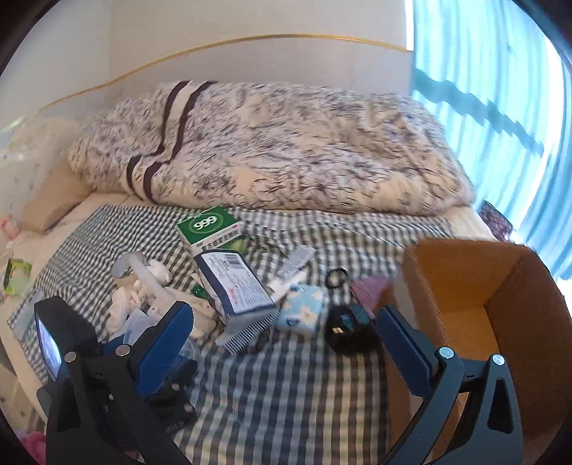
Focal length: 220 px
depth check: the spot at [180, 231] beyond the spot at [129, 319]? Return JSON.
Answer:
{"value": true}
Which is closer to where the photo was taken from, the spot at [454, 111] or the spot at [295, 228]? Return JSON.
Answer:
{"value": "spot at [295, 228]"}
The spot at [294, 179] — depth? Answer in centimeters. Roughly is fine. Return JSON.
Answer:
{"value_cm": 47}
